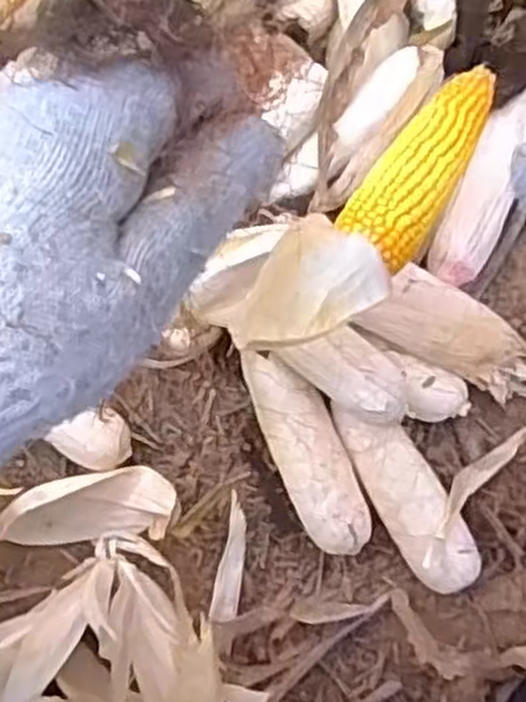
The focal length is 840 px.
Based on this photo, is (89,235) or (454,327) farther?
(454,327)

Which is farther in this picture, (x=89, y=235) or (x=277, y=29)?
(x=277, y=29)

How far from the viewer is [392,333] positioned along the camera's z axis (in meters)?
0.709

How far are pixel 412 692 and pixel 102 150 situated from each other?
2.106 ft

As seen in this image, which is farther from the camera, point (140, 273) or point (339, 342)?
point (339, 342)

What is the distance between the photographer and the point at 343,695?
721 millimetres

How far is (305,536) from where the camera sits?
2.469 ft

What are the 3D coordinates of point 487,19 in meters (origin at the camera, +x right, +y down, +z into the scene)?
(0.198, -0.296, 0.751)

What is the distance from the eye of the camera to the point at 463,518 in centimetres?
75.1

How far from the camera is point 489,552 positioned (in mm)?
753

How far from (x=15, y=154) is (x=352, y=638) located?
2.033 feet

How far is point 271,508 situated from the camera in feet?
2.452

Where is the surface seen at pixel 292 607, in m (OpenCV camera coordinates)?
(0.023, 0.218, 0.733)

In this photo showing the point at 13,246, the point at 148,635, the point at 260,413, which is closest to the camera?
the point at 13,246

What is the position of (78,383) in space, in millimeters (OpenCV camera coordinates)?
(-48, 8, 212)

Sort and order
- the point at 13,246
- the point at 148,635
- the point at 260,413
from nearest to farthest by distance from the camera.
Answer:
1. the point at 13,246
2. the point at 148,635
3. the point at 260,413

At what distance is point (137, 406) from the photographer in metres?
0.749

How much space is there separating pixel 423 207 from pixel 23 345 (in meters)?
0.395

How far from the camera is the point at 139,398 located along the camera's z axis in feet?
2.458

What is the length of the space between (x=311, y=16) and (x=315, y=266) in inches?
16.60

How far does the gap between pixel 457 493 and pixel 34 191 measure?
59.9 cm

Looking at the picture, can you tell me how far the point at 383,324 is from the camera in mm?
705
